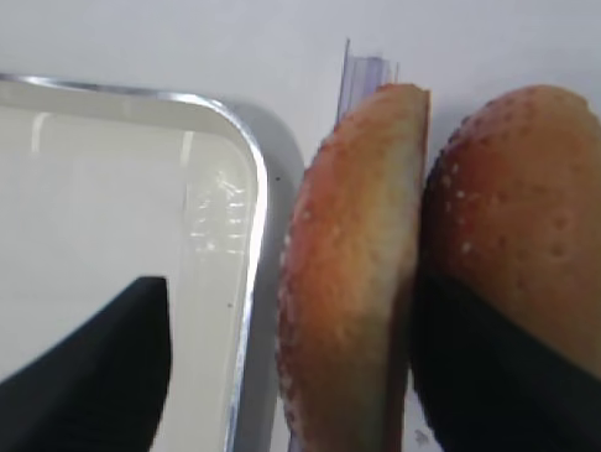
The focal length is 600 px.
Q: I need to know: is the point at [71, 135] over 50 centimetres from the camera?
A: no
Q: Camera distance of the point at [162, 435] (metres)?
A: The camera is separated from the point at [162, 435] by 0.229 metres.
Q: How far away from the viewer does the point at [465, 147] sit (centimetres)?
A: From the lens, the point at [465, 147] is about 13.5 centimetres away.
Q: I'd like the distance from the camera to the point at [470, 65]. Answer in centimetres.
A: The point at [470, 65] appears at a camera distance of 20.3 centimetres.
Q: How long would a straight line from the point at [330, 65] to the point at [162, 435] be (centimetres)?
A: The Euclidean distance from the point at [330, 65] to the point at [162, 435] measures 14.9 centimetres.
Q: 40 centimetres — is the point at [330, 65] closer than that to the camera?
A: yes
